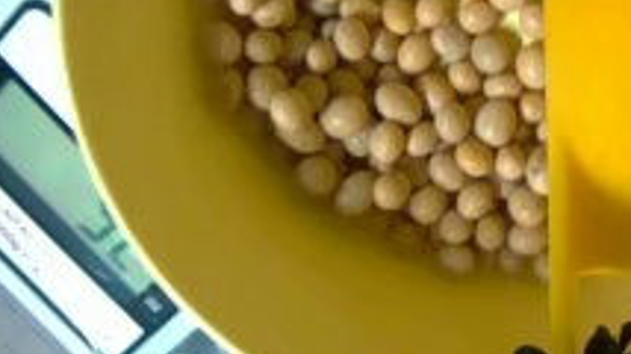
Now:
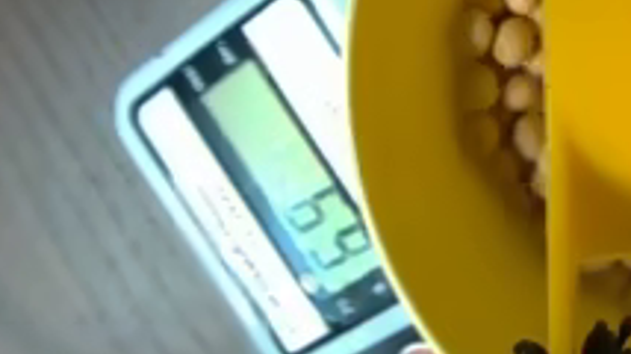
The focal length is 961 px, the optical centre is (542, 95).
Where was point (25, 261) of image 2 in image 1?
out of view
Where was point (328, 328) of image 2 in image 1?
[142, 329]
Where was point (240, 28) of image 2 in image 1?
out of view
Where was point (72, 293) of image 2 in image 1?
out of view
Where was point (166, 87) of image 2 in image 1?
out of view
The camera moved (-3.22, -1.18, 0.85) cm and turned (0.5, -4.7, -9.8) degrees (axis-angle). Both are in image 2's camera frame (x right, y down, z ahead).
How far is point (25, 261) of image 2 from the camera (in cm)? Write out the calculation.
Same point in image 1: out of view, so can't triangulate
Estimated depth ≈ 24.3 cm
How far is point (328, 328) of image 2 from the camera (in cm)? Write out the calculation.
Same point in image 1: (142, 329)
Lens distortion: small
Without the rotation = (142, 329) rotated by (-0.5, 4.7, 9.8) degrees = (197, 268)
Disparity in x = 197 − 328 = -131 px
Pixels from centre = 197 − 542 = -345 px
Depth = (focal length × move right − pixels from centre × move ahead) ÷ disparity = (961 × (-3.22) − (-345) × 0.85) ÷ (-131) = (-3094.42 − (-293.25)) ÷ (-131) = -2801.17 ÷ (-131) = 21.4 cm
